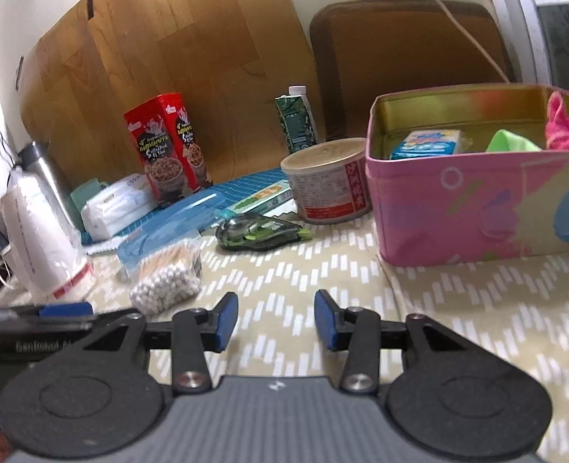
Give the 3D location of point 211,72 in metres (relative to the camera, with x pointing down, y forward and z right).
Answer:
(-0.285, 0.442, -0.131)

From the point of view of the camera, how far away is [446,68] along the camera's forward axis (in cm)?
35.6

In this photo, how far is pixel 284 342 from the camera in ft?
0.490

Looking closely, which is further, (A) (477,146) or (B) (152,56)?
(B) (152,56)

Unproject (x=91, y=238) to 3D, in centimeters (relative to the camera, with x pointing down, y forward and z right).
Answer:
(1.3, 43.1, -35.2)

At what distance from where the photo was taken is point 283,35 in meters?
0.396

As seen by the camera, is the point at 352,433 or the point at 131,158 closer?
the point at 352,433

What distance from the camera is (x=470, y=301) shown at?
0.127 meters

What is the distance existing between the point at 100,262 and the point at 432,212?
0.396 metres

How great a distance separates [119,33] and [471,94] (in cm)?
64.6

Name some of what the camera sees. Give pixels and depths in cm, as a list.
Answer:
- pink tin (473, 211): 13.2 cm
- blue-and-white packet (427, 144): 23.9 cm

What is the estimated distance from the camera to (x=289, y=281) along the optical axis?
19.3 cm

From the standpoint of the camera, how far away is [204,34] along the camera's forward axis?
401 millimetres

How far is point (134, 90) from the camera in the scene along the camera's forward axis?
463 millimetres

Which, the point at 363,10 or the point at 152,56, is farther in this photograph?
the point at 152,56

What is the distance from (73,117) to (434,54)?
755 mm

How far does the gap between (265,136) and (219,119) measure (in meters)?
0.093

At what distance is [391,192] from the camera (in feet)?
0.482
